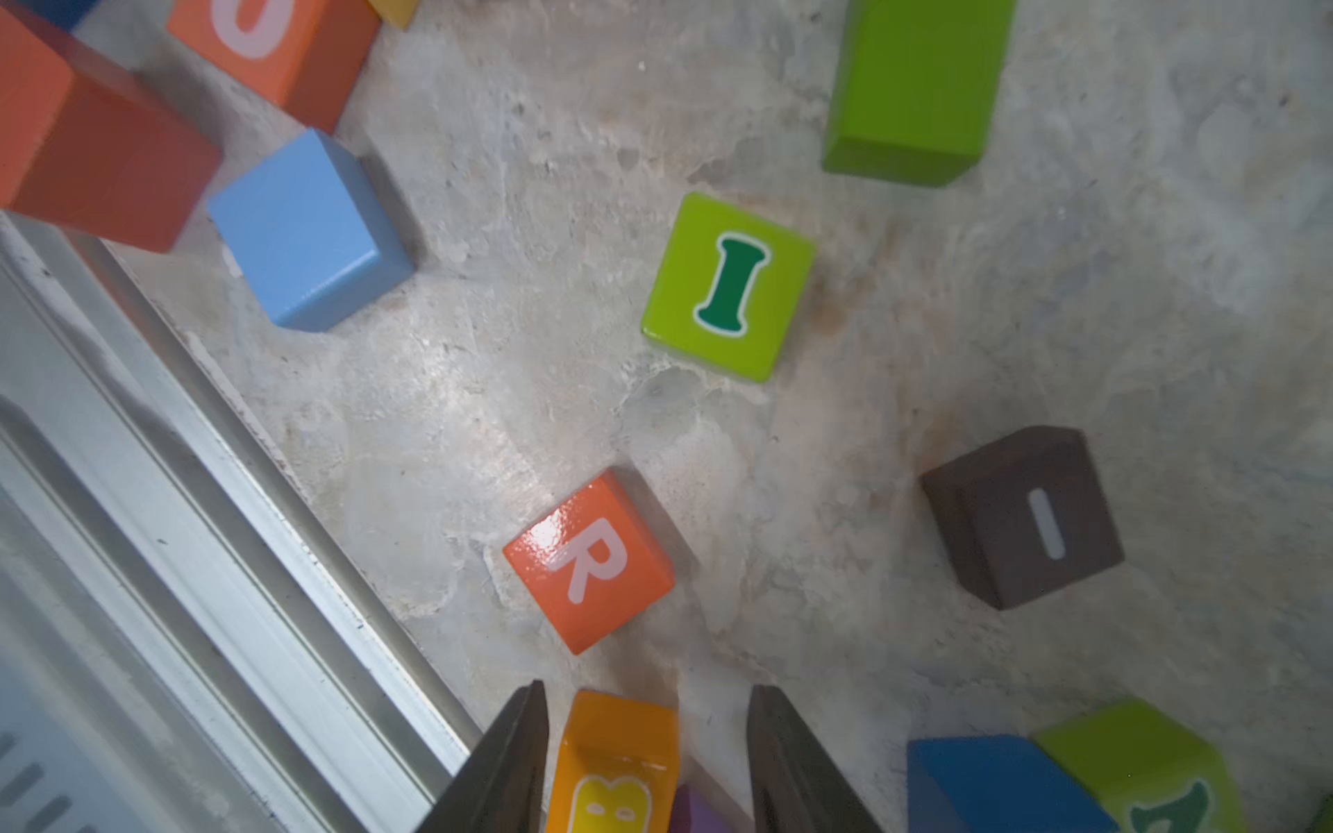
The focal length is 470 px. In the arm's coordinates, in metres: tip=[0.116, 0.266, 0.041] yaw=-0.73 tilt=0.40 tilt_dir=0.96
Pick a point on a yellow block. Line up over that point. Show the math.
Yellow block: at (618, 765)
Going straight down, the gripper lands at: (656, 632)
Offset right in the image ~ -0.008 m
Offset up in the image ~ -0.023 m
Image right, in the arm's axes = (cos(yaw), sin(yaw)) = (cos(-0.73), sin(-0.73)) = (0.745, -0.667)
Image up, in the arm's axes = (-sin(yaw), cos(yaw)) = (0.667, 0.745)
Move = offset right * image right + offset up * image up = -0.008 * (0.745, -0.667) + (-0.023) * (0.667, 0.745) = (-0.021, -0.012) m
Target = tip + move = (0.116, 0.266) + (-0.021, -0.012) = (0.095, 0.254) m
Length of the move = sqrt((-0.021)**2 + (-0.012)**2) = 0.024 m
Lined up to begin with (within 0.02 m)? 0.024 >= 0.02, so no
